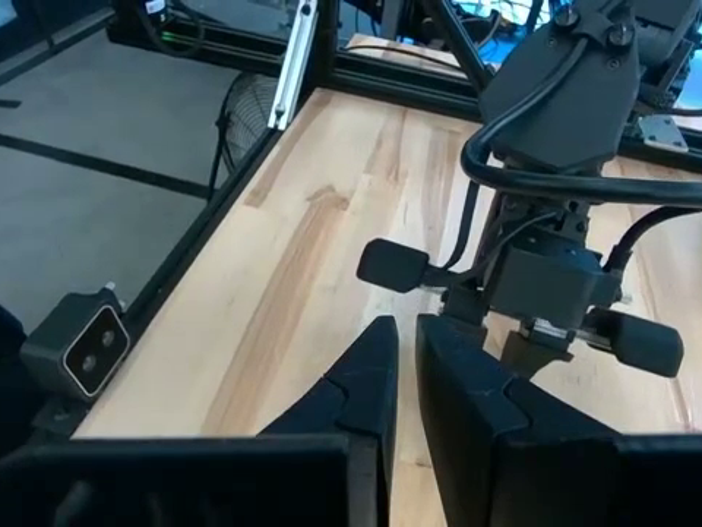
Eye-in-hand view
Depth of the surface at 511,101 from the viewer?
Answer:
20.5 cm.
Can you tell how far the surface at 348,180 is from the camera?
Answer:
46.9 cm.
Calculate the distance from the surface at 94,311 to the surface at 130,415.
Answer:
6.7 cm.
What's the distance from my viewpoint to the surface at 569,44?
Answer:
20.0 cm.
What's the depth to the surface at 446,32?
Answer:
51.2 cm.
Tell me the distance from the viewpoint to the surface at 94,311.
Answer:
27.7 cm.
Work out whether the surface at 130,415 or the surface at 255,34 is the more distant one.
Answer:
The surface at 255,34.
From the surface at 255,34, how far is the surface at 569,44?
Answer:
51.5 cm.
